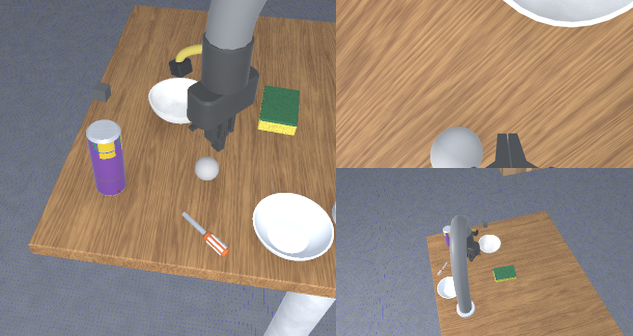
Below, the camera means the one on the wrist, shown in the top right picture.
From where the camera is, is point <620, 109> the more distant one compared to the ball at <456, 153>? Write 1 for yes and 0 for no. -> 1
From where the camera is, is point <392, 53> the more distant one compared to point <590, 123>? Write 1 for yes and 0 for no. -> 0
From where the camera is, is point <541, 156> the more distant one compared to point <576, 35>? Write 1 for yes and 0 for no. -> 1
Tell me how far into the scene point <351, 85> sits, measured from the camera. In m, please. -> 0.159
What's the z-distance of point <524, 111> from the camera in m? -> 0.169
